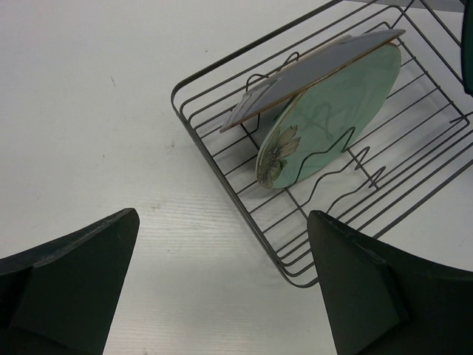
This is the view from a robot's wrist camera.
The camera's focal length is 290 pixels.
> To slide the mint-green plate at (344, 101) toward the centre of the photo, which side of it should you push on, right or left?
right
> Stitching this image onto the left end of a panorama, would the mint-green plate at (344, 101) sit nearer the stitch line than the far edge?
yes
